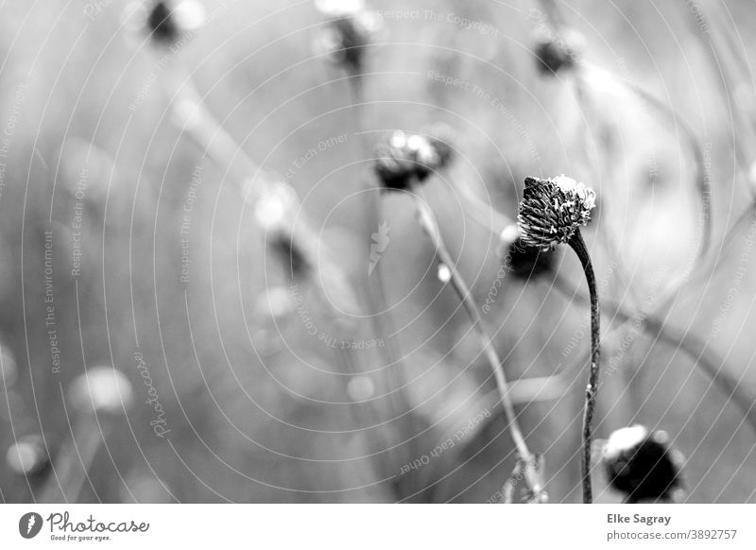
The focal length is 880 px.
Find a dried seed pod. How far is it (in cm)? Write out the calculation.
Position in the image: (642, 464)
Endpoints: (609, 436), (673, 493)
Size in pixels = √((673 − 609)² + (493 − 436)²) = 86 px
Actual size ≈ 1.7 cm
Distance from the camera = focal length × actual size ÷ size in pixels = 880 × 1.7 ÷ 86 = 17.4 cm
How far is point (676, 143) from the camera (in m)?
0.213
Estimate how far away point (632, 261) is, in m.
0.209
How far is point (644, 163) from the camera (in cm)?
21.6
